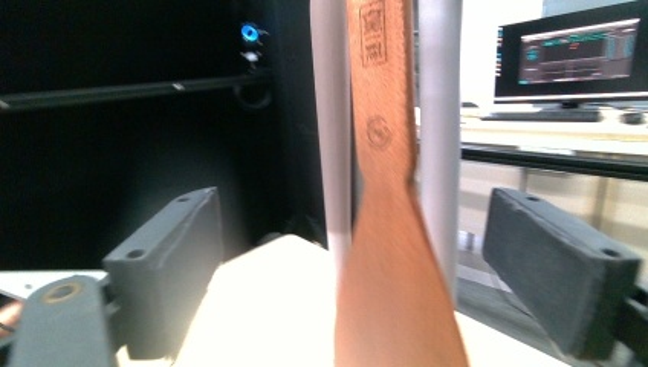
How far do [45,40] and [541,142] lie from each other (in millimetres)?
1582

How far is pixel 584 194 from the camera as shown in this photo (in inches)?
45.73

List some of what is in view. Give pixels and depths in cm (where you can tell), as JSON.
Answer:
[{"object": "lit monitor", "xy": [573, 51], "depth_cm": 132.4}, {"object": "spatula", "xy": [382, 153]}]

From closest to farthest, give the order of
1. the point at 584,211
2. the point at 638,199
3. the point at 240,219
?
1. the point at 638,199
2. the point at 584,211
3. the point at 240,219

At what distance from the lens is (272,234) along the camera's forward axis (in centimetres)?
170.7

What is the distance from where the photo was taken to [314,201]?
160.5 cm

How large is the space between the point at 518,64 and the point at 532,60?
0.06 m

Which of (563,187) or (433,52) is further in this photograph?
(563,187)

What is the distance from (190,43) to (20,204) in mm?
789

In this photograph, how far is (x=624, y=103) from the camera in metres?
1.29

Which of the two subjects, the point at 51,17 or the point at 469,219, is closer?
the point at 51,17

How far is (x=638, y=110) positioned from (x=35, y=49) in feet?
6.82

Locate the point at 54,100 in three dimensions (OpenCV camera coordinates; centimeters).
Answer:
(-83.0, -25.8, 101.7)

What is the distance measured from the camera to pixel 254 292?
59.5 centimetres

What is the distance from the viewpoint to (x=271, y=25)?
140.8 centimetres

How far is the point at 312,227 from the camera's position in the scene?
162.6 centimetres

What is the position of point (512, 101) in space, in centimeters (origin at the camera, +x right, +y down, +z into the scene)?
(88.5, -38.1, 153.3)

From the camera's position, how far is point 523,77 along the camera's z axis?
1.47 m
